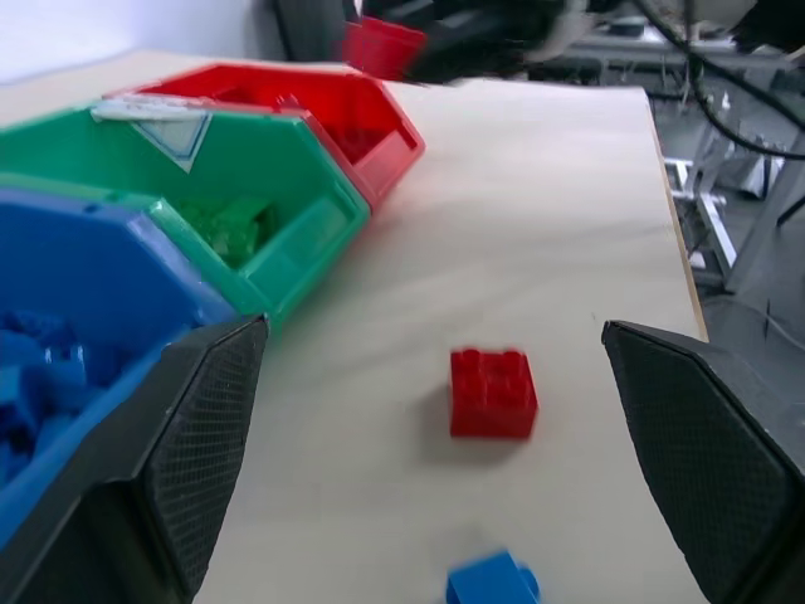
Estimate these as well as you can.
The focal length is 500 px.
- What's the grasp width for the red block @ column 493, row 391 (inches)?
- Close to 1.3in.
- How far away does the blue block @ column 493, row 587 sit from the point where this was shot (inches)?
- It's about 5.3in away.
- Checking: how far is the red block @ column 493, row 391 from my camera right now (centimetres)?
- Close to 19.3cm.
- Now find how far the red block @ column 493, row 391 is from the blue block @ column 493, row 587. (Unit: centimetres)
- It comes to 7.4cm.
